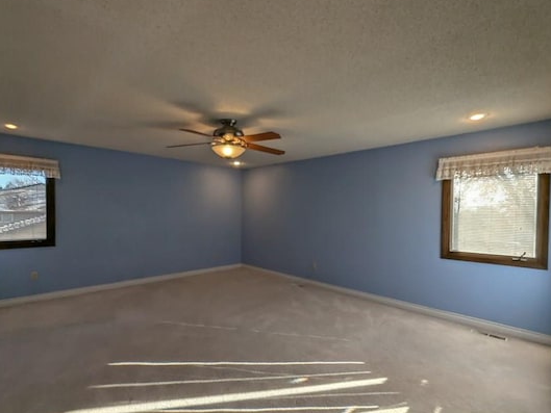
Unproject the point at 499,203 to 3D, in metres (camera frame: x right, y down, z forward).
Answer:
(2.56, -0.03, 3.40)

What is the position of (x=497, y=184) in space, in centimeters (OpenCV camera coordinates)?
(253, -24, 341)

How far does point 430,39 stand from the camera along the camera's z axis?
1.71m

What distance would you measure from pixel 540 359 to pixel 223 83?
3.72 metres

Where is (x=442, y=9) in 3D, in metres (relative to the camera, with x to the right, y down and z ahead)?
(0.81, -0.96, 1.47)

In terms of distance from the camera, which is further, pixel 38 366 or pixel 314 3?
pixel 38 366

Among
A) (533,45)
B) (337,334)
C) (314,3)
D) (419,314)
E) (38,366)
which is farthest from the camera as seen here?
(419,314)

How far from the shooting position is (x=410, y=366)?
2500 millimetres

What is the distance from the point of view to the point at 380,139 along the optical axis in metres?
3.96

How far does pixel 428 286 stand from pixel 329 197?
6.52 feet

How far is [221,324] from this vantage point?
3294 millimetres

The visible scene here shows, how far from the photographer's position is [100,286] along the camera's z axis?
4.48 metres

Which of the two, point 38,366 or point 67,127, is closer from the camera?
point 38,366

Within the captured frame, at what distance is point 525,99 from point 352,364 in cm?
273

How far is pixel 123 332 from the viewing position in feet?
9.80

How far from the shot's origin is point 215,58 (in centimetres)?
188

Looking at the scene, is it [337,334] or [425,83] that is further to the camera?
[337,334]

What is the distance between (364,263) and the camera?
14.7 feet

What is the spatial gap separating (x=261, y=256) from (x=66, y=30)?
507 centimetres

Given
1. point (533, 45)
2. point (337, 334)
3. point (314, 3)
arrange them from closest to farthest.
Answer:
point (314, 3) < point (533, 45) < point (337, 334)

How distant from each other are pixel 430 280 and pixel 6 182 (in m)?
5.83

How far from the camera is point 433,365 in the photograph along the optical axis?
2.53m

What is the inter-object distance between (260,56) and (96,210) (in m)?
3.97
